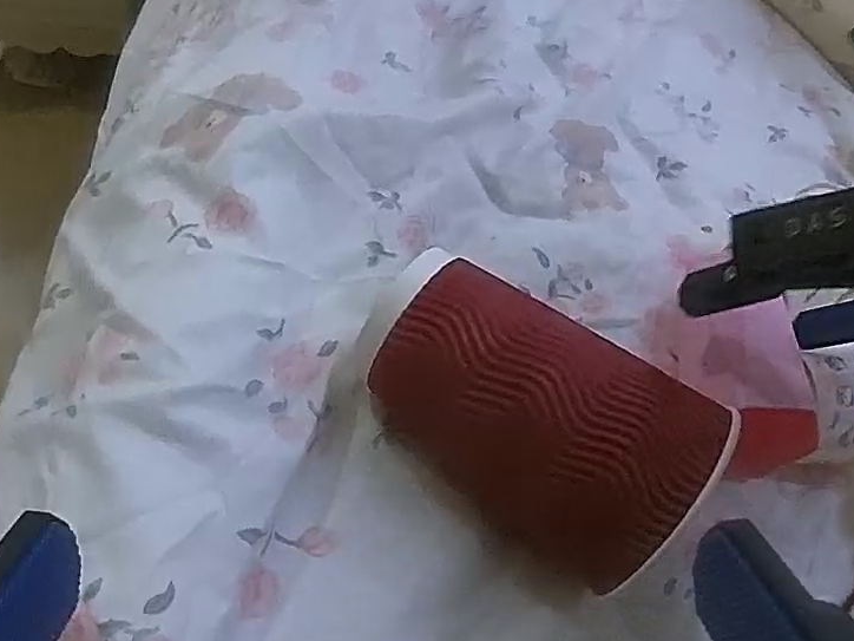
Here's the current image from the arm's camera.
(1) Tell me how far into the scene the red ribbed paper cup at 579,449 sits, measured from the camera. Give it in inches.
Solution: Around 8.9 in.
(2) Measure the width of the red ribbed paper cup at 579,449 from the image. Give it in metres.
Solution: Around 0.076 m.
